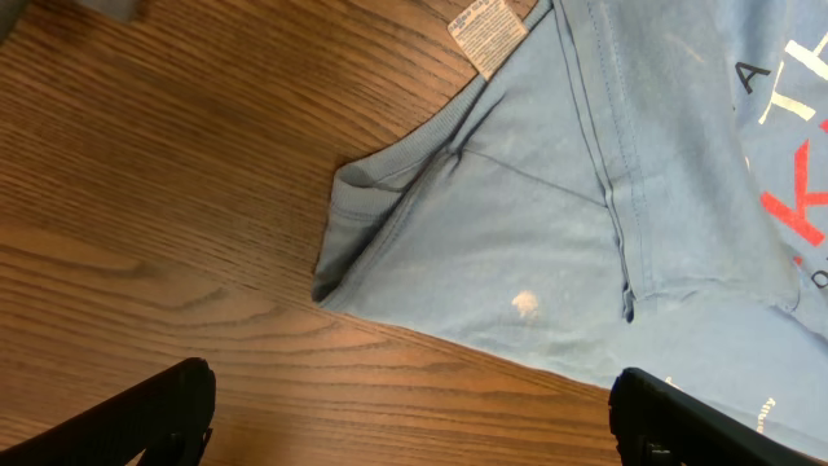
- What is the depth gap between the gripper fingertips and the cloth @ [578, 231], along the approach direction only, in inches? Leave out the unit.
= 5.0
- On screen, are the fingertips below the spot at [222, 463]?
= no
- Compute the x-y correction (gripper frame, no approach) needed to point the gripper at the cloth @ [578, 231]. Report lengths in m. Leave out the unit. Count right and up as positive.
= [0.086, -0.023]
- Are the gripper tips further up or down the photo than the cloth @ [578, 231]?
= down
